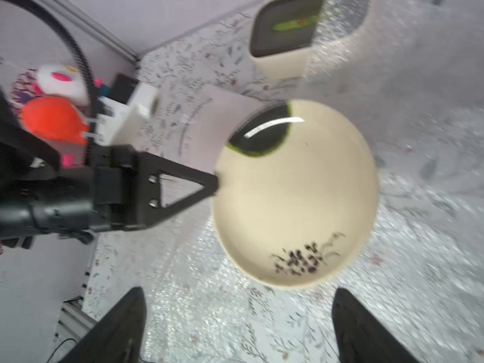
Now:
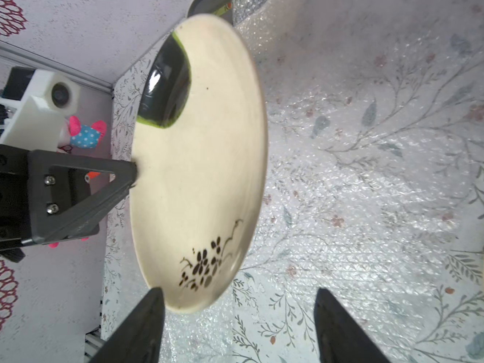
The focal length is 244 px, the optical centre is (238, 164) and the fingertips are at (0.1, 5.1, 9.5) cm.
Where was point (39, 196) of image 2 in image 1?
[145, 191]
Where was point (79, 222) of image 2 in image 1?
[167, 218]
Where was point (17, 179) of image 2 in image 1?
[131, 174]
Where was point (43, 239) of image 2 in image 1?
[146, 226]
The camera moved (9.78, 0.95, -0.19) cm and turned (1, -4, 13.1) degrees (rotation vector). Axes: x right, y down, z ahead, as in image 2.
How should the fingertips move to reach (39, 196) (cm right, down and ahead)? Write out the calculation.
Same point in image 1: (145, 191)
Lens distortion: small
With the camera's turn undone = (145, 191) rotated by (-1, 4, -13.1) degrees = (172, 213)
Disparity in x = 172 - 39 = 133 px
Pixels from centre = 172 - 238 = -66 px
Depth = (focal length × move right - pixels from centre × move ahead) / disparity = (244 × 9.78 - (-66) × (-0.19)) / 133 = (2386.32 - 12.54) / 133 = 2373.78 / 133 = 17.8 cm
Right of the camera = (x - centre x) × depth / focal length = (39 - 238) × 17.8 / 244 = -14.5 cm
Down from the camera = (y - centre y) × depth / focal length = (196 - 164) × 17.8 / 244 = 2.3 cm
From the fingertips = (right, down, depth) - fingertips = (-14.5, 2.3, 17.8) - (0.1, 5.1, 9.5) = (-14.6, -2.8, 8.3) cm
If I closed now, would that point be between the fingertips? no
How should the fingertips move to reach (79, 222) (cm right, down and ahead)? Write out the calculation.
Same point in image 1: (167, 218)
Lens distortion: small
With the camera's turn undone = (167, 218) rotated by (-1, 4, -13.1) degrees = (199, 234)
Disparity in x = 199 - 79 = 120 px
Pixels from centre = 199 - 238 = -39 px
Depth = (focal length × move right - pixels from centre × move ahead) / disparity = (244 × 9.78 - (-39) × (-0.19)) / 120 = (2386.32 - 7.41) / 120 = 2378.91 / 120 = 19.8 cm
Right of the camera ≈ -12.9 cm
Down from the camera ≈ 4.4 cm
From the fingertips = (right, down, depth) - fingertips = (-12.9, 4.4, 19.8) - (0.1, 5.1, 9.5) = (-13.0, -0.7, 10.3) cm
If I closed now, would that point be between the fingertips? no
